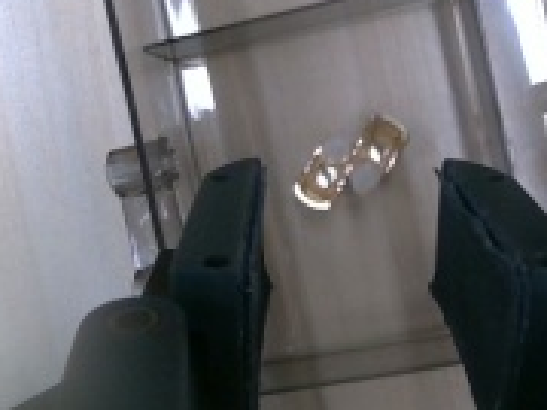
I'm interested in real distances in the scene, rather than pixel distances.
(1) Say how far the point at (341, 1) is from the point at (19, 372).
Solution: 0.113 m
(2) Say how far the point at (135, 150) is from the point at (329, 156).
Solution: 0.041 m
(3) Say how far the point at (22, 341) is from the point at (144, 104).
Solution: 0.063 m
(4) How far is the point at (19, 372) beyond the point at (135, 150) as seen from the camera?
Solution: 0.026 m
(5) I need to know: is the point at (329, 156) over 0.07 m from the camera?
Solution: yes
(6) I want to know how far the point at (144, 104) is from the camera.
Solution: 0.148 m
